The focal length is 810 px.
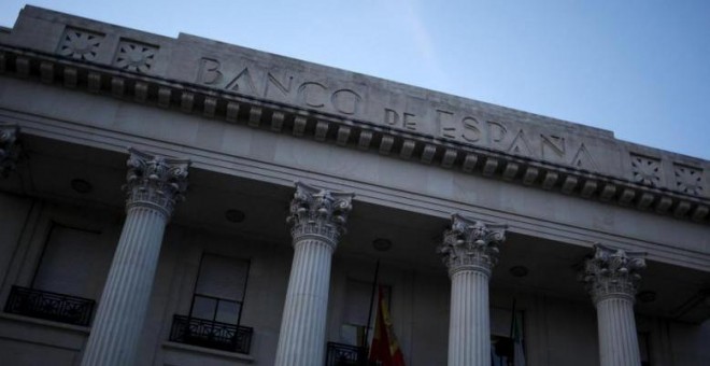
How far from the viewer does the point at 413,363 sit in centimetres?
2450

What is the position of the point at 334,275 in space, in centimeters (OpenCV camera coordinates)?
(-66, 287, 2542)

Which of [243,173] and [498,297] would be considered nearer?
[243,173]

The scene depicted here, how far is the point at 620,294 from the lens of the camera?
76.3 feet

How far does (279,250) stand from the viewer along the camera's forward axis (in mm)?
25422

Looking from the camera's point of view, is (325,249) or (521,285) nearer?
(325,249)

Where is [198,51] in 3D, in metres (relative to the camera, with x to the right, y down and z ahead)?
(-4.60, -3.87, 23.92)

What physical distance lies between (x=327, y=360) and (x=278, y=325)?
177cm

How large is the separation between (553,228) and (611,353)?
3.87m

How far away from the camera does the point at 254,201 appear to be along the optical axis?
2345cm

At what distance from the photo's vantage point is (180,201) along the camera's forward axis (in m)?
22.4

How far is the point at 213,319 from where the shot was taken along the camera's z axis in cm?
2397

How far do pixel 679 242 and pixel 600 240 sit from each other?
2.66 meters

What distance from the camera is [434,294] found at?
26031 millimetres

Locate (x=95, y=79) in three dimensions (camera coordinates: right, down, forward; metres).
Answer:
(-7.10, -2.84, 22.23)

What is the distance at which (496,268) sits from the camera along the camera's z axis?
25531 mm

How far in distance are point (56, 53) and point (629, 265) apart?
17.3 m

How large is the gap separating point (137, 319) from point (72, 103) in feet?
21.4

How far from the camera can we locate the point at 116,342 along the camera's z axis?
19.0 metres

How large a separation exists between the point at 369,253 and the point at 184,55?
26.9ft

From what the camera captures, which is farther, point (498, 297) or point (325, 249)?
point (498, 297)
